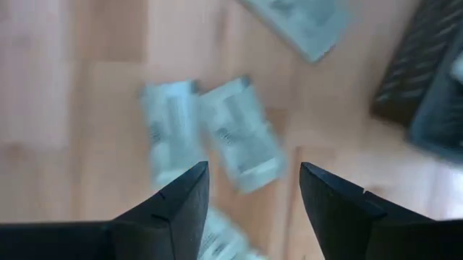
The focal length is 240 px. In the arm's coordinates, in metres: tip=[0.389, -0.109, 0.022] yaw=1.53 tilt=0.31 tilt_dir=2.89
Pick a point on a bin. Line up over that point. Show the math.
Bin: at (423, 65)
Spot straight below the gripper: (250, 158)
Error right in the picture ≈ 0.068 m
Error up in the picture ≈ 0.048 m
Picture right, in the arm's axes = (cos(yaw), sin(yaw)) = (cos(1.53), sin(1.53)) = (0.041, 0.999)
Picture up, in the arm's axes = (-sin(yaw), cos(yaw)) = (-0.999, 0.041)
Move = error right × picture right + error up × picture up = 0.068 × (0.041, 0.999) + 0.048 × (-0.999, 0.041) = (-0.045, 0.070) m
Target = tip + move = (0.389, -0.109) + (-0.045, 0.070) = (0.344, -0.039) m
Distance to move = √((-0.045)² + 0.070²) = 0.083 m
Lined up to begin with (within 0.02 m)? 0.083 ≥ 0.02, so no
